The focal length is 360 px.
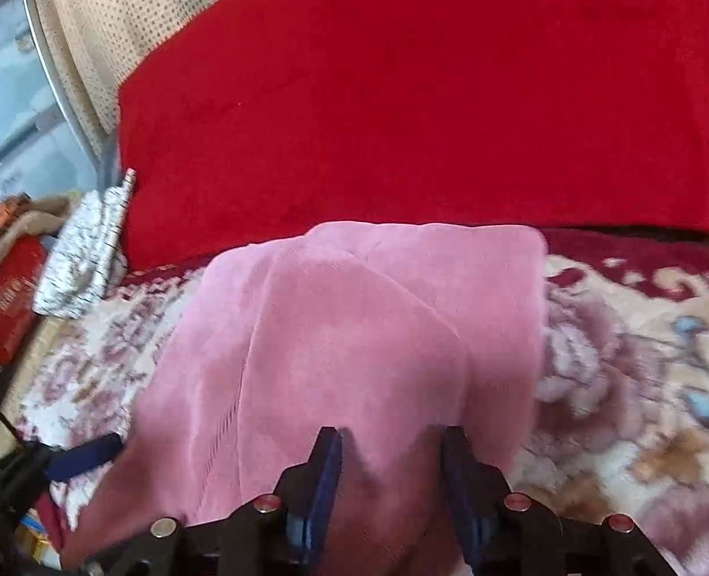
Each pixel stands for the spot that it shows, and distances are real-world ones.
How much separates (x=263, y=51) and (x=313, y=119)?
18.3cm

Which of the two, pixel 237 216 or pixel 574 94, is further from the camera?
pixel 237 216

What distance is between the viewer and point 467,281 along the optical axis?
16.1cm

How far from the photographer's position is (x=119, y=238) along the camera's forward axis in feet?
2.132

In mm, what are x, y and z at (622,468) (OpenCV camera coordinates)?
(147, 93, 132)

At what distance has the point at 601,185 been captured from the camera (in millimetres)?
291

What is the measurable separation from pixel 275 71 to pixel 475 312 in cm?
50.1

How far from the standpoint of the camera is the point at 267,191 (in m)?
0.487

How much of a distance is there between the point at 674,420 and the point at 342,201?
412 millimetres

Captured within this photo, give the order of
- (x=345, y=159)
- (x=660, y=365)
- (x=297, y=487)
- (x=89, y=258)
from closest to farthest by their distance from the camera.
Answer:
(x=297, y=487) < (x=660, y=365) < (x=345, y=159) < (x=89, y=258)

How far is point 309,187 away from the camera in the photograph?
0.457 m

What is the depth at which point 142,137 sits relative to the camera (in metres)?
0.637

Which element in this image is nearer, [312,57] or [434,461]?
[434,461]

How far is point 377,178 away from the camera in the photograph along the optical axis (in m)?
0.414

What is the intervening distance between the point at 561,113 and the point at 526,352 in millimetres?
320

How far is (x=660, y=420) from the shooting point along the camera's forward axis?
0.142m

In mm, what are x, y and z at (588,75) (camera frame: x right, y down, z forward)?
(248, -255, 279)

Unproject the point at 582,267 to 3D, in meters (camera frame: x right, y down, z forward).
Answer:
(0.200, -0.025, 0.266)

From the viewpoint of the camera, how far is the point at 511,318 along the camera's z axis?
0.461ft

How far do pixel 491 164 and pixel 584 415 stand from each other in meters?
0.280

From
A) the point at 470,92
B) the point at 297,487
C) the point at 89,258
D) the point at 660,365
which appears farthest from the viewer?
the point at 89,258

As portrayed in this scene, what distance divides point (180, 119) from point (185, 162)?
0.099 metres

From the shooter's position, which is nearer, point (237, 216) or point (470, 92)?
point (470, 92)
